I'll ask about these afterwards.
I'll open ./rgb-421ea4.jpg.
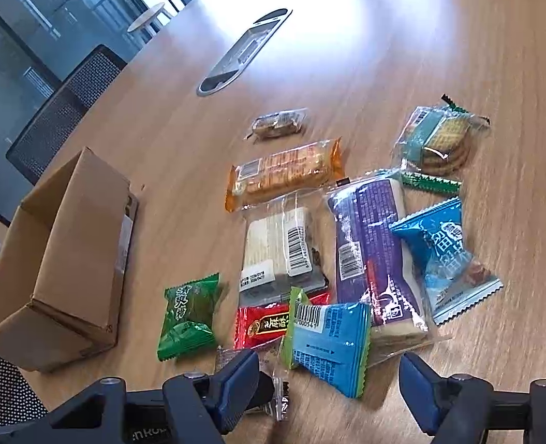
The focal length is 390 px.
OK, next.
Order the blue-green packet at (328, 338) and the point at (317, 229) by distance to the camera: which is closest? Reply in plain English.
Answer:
Between the blue-green packet at (328, 338) and the point at (317, 229), the one more in the foreground is the blue-green packet at (328, 338).
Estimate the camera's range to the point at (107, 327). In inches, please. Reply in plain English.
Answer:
Relative to the camera, the point at (107, 327) sits at a depth of 13.0 inches.
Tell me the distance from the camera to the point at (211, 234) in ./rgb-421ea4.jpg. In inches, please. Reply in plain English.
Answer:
The depth of the point at (211, 234) in ./rgb-421ea4.jpg is 13.9 inches.
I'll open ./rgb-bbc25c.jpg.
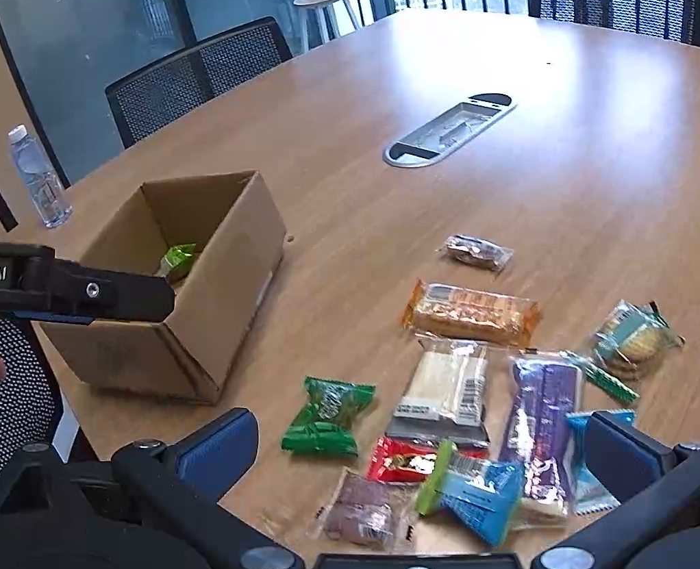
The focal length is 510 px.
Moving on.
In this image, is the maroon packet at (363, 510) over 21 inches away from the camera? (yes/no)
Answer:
No
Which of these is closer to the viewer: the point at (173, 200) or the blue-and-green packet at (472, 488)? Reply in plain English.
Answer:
In the comparison between the point at (173, 200) and the blue-and-green packet at (472, 488), the closer to the camera is the blue-and-green packet at (472, 488).
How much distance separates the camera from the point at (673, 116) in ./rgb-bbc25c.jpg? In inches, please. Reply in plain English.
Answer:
From where the picture was taken, the point at (673, 116) in ./rgb-bbc25c.jpg is about 23.7 inches away.
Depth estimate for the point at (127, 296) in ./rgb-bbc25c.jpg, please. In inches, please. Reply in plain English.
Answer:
The point at (127, 296) in ./rgb-bbc25c.jpg lies at roughly 7.9 inches from the camera.
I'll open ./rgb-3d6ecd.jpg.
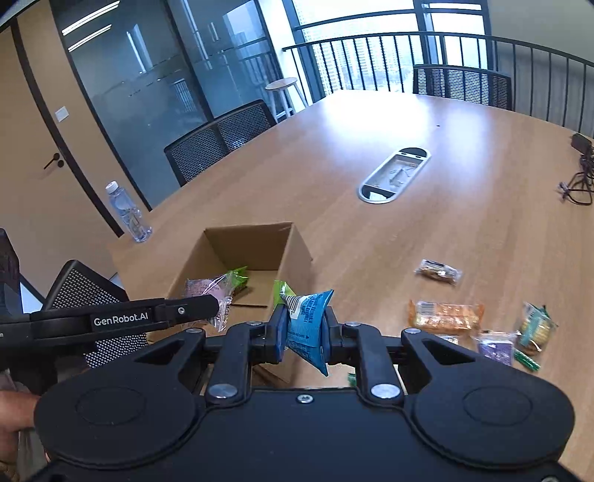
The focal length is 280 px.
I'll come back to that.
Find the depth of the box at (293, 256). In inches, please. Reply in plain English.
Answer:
The z-distance from the camera to the box at (293, 256) is 14.1 inches.
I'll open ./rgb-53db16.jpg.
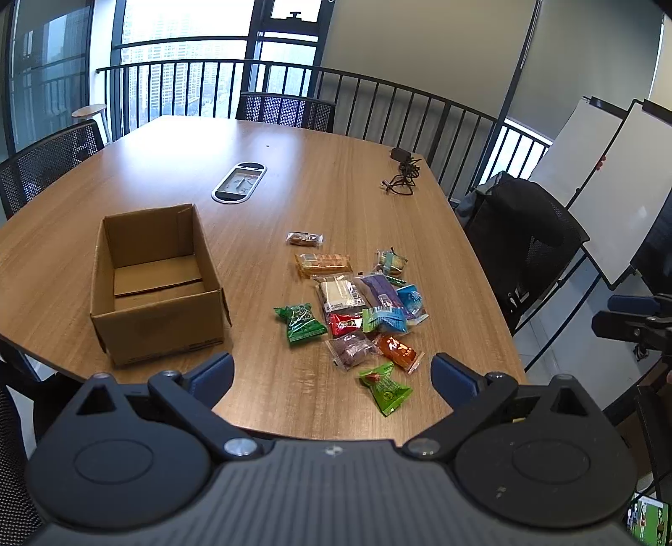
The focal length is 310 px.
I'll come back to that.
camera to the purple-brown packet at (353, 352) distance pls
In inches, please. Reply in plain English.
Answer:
From the viewpoint of this photo, the purple-brown packet at (353, 352) is 15.7 inches away.
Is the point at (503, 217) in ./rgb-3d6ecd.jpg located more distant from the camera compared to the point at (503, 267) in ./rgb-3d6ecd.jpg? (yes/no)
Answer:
Yes
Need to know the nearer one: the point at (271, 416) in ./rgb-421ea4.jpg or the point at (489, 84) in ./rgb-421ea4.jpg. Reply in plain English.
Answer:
Between the point at (489, 84) in ./rgb-421ea4.jpg and the point at (271, 416) in ./rgb-421ea4.jpg, the nearer to the camera turns out to be the point at (271, 416) in ./rgb-421ea4.jpg.
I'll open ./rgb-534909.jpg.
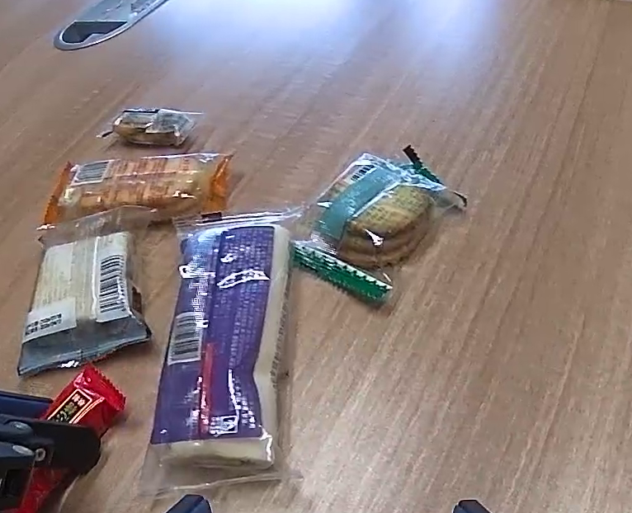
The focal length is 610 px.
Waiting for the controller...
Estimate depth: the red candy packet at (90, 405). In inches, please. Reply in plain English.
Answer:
From where the picture was taken, the red candy packet at (90, 405) is about 9.5 inches away.
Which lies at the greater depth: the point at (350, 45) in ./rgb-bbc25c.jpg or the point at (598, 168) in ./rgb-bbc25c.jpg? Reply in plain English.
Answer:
Of the point at (350, 45) in ./rgb-bbc25c.jpg and the point at (598, 168) in ./rgb-bbc25c.jpg, the more distant from the viewpoint is the point at (350, 45) in ./rgb-bbc25c.jpg.
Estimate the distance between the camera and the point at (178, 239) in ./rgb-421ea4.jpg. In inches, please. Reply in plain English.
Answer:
The estimated depth of the point at (178, 239) in ./rgb-421ea4.jpg from the camera is 14.9 inches.
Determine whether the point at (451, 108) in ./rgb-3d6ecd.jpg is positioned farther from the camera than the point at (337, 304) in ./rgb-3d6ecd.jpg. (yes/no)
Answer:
Yes
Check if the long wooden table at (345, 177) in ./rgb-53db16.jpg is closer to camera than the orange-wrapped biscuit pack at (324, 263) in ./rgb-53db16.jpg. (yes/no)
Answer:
No
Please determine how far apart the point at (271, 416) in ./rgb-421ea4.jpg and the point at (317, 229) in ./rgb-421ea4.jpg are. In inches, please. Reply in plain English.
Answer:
distance from the point at (271, 416) in ./rgb-421ea4.jpg to the point at (317, 229) in ./rgb-421ea4.jpg is roughly 5.2 inches
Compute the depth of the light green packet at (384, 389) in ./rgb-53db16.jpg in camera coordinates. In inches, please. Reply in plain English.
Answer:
The camera sees the light green packet at (384, 389) in ./rgb-53db16.jpg at a depth of 14.4 inches.
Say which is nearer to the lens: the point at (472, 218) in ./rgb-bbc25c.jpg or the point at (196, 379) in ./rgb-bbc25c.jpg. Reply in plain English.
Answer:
Measured from the camera, the closer of the point at (472, 218) in ./rgb-bbc25c.jpg and the point at (196, 379) in ./rgb-bbc25c.jpg is the point at (196, 379) in ./rgb-bbc25c.jpg.
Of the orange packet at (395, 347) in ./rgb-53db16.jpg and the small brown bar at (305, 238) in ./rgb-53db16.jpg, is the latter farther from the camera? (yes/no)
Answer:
Yes
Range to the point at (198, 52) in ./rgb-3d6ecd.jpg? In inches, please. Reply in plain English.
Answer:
The point at (198, 52) in ./rgb-3d6ecd.jpg is at a depth of 68.1 inches.
